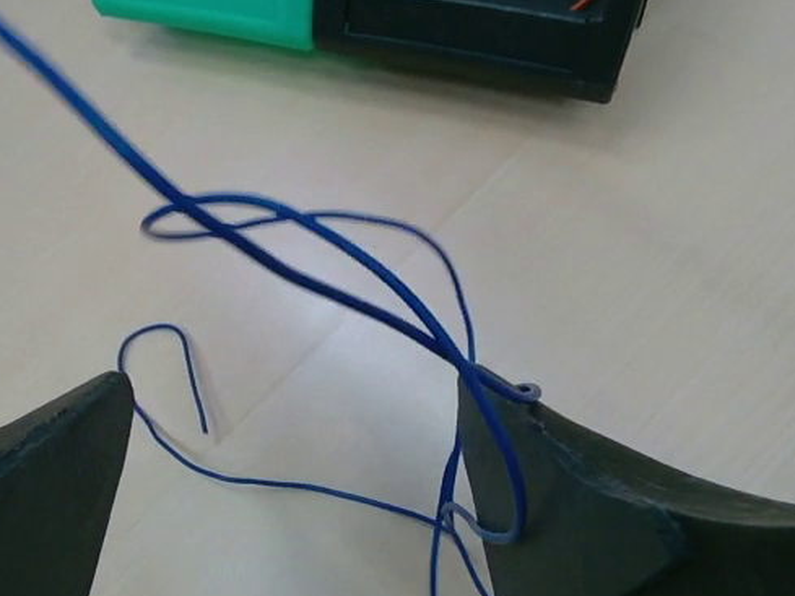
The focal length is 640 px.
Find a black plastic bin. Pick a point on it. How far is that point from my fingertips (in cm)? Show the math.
Where the fingertips would meet: at (292, 382), depth ≈ 14.9 cm
Black plastic bin: at (389, 7), depth ≈ 24.6 cm
Forward = object depth - fingertip depth = 24.6 - 14.9 = 9.7 cm
Right of the fingertips ≈ 3.4 cm
Down from the fingertips ≈ -13.2 cm
Total distance = √(forward² + right² + down²) = √(9.7² + 3.4² + (-13.2)²) = 16.7 cm
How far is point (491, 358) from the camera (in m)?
0.23
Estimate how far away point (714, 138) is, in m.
0.24
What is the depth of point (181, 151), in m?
0.30
